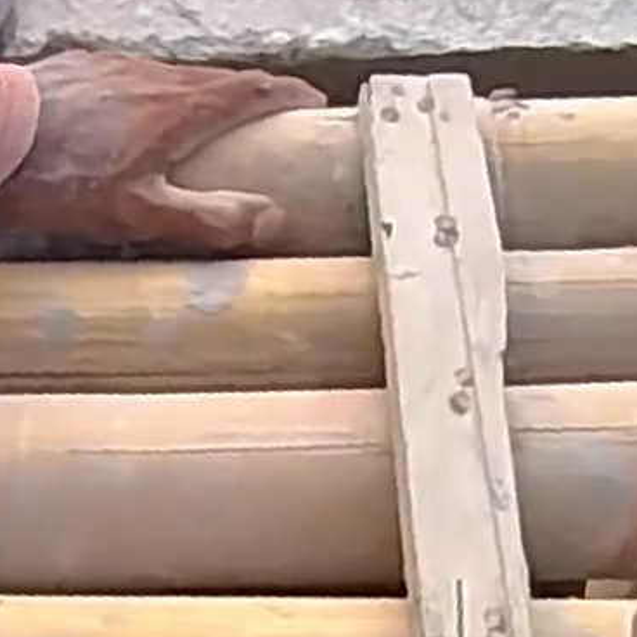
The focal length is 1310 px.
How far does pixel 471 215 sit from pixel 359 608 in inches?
5.94

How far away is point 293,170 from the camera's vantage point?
547 mm

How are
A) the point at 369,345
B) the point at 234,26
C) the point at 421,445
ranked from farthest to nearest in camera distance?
the point at 234,26
the point at 369,345
the point at 421,445

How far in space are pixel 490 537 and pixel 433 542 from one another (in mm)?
20

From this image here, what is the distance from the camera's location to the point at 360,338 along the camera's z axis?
0.515 m

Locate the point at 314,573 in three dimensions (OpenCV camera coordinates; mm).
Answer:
(-2, 89, 476)

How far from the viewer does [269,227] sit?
0.547 m

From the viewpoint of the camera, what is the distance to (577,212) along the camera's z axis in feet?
1.834

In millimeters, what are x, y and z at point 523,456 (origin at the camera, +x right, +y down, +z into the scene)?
(73, 48, 481)

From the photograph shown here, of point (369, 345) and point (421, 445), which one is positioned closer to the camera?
point (421, 445)

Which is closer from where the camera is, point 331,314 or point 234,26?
point 331,314

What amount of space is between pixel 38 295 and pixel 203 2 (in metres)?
0.330

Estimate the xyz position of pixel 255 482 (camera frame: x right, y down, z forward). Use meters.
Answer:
(-0.023, 0.058, 0.476)

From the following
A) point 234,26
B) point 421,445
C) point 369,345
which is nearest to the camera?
point 421,445

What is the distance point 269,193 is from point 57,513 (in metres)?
0.161

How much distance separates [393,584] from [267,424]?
0.071 metres

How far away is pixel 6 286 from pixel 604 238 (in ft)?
0.819

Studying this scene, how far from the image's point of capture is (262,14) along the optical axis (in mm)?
783

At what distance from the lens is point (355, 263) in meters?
0.537

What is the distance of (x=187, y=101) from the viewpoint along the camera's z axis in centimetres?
54.1

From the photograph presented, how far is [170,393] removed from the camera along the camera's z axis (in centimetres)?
51.4

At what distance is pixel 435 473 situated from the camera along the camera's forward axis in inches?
17.49
